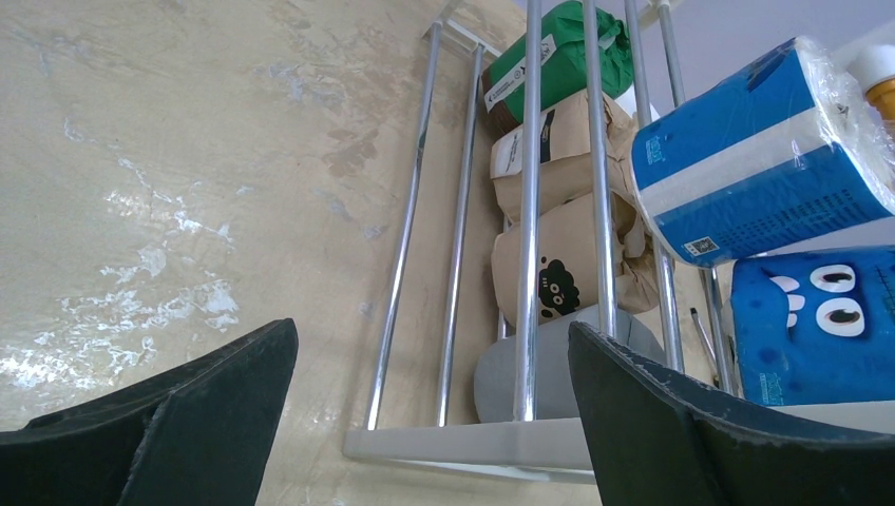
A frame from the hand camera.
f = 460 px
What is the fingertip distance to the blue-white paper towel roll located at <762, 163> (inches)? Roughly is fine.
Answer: Something like 8in.
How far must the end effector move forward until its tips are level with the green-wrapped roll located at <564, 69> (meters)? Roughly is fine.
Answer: Approx. 0.32m.
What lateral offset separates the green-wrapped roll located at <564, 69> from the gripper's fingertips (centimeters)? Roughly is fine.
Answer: That's 11cm right.
